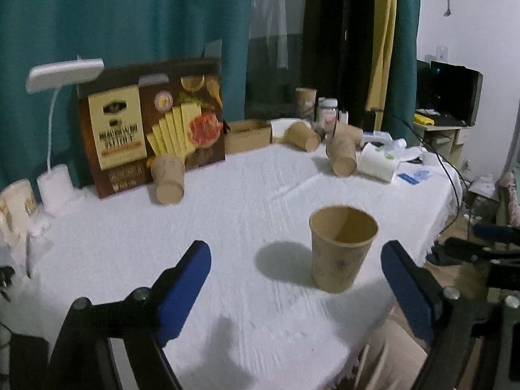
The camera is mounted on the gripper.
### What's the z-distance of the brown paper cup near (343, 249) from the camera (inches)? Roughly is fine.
8 inches

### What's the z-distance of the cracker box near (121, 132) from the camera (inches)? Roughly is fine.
15 inches

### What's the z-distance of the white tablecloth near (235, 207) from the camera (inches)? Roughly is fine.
16 inches

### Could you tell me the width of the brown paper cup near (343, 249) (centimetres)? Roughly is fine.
6 centimetres

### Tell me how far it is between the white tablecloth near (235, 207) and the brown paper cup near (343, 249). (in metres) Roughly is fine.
0.24 metres

